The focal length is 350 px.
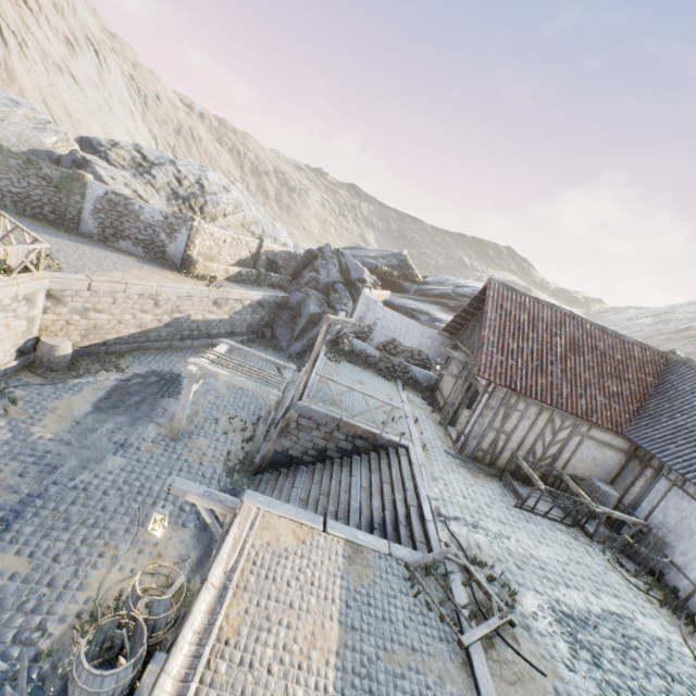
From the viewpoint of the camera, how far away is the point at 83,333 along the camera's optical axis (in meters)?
14.5

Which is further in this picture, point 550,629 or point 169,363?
point 169,363

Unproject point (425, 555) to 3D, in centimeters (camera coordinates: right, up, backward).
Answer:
(155, -412, -692)

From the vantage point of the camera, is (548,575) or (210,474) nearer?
(548,575)

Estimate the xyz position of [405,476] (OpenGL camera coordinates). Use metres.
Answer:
(1.63, -3.68, -9.93)

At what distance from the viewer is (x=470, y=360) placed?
43.8 ft

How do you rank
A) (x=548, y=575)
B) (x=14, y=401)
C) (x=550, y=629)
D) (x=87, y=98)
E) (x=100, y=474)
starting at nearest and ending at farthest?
(x=550, y=629) < (x=548, y=575) < (x=100, y=474) < (x=14, y=401) < (x=87, y=98)

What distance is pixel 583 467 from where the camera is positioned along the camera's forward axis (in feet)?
39.4

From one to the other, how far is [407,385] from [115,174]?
2265cm

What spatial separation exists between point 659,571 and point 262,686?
1152cm

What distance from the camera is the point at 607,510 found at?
399 inches

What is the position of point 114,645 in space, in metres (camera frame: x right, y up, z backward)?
(-4.22, -5.38, -6.30)

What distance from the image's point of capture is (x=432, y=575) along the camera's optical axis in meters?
6.79

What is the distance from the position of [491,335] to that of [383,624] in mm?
9171

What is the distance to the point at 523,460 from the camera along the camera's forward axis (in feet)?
39.4

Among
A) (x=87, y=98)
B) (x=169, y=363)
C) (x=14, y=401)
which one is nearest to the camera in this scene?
(x=14, y=401)

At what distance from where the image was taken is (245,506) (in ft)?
21.5

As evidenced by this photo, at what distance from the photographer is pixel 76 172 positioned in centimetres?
1861

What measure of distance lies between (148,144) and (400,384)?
84580 mm

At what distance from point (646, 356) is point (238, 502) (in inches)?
607

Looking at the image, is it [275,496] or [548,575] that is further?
[275,496]

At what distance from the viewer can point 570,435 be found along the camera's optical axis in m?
11.7

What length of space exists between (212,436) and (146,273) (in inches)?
387
